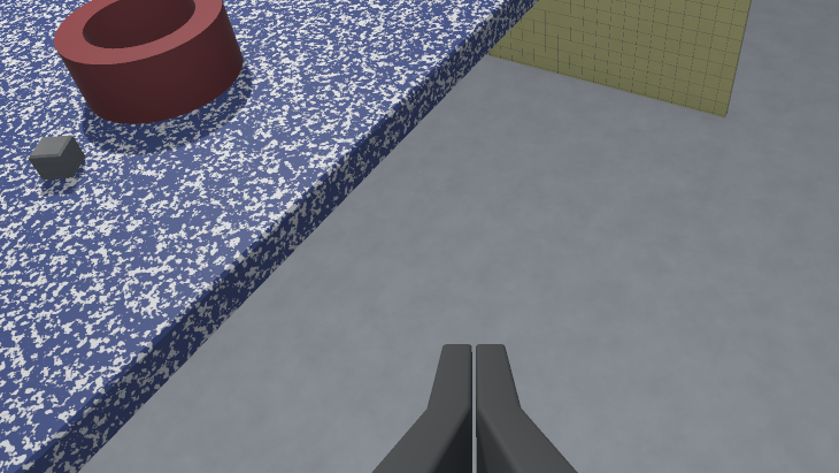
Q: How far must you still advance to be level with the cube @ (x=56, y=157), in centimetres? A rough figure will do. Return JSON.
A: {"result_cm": 28}
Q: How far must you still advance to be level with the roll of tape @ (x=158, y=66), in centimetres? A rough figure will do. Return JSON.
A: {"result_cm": 32}
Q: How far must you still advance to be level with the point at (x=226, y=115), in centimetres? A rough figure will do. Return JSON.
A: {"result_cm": 33}
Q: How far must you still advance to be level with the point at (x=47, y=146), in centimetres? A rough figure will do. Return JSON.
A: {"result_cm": 29}
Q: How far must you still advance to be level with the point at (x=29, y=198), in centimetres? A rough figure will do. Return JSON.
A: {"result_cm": 27}
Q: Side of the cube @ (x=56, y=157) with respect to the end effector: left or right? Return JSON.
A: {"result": "left"}
